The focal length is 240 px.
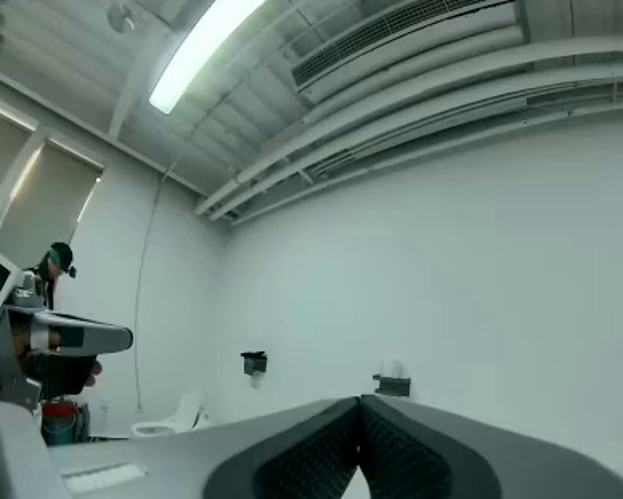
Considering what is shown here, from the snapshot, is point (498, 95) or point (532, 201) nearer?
point (532, 201)

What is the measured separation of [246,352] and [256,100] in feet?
7.50

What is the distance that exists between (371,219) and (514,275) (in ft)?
3.52

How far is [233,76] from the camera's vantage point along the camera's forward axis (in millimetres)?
1847

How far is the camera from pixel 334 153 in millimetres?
2088

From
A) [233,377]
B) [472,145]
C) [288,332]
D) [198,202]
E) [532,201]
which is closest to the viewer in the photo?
[532,201]

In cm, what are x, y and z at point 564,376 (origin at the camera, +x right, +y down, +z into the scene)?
(110.7, 54.7, 62.0)

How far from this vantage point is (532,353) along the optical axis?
76.8 cm

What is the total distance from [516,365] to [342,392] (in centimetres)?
104.9

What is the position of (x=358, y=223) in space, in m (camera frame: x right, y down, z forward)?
(0.363, -0.205, 1.868)

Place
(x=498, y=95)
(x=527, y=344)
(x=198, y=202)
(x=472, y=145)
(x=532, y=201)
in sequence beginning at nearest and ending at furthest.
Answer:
(x=527, y=344) < (x=532, y=201) < (x=498, y=95) < (x=472, y=145) < (x=198, y=202)

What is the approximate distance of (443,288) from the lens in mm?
1217

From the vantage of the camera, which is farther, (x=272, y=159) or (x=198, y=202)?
(x=198, y=202)

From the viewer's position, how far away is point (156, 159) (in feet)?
9.06

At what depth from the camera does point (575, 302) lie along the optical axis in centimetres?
70.3

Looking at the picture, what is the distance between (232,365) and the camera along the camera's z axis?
7.633 ft

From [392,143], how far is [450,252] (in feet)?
3.48

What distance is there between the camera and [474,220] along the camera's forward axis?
4.063ft

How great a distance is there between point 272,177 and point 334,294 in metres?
1.30

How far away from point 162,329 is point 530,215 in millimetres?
3398

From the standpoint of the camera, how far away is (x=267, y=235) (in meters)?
2.74

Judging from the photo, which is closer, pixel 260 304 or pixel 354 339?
pixel 354 339

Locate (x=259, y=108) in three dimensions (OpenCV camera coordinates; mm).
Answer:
(-498, -1263, 2094)
